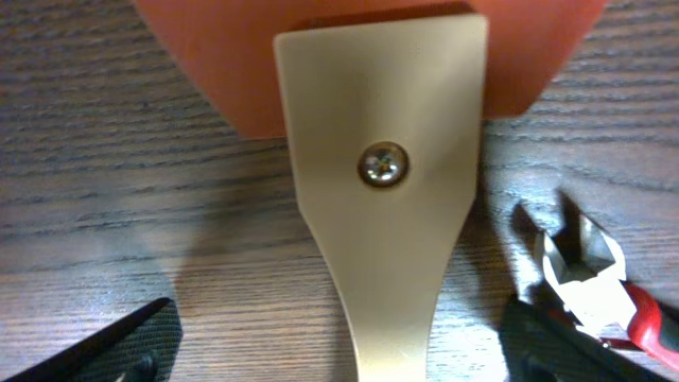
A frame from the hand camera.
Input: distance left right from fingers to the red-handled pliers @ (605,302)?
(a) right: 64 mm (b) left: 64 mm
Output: a
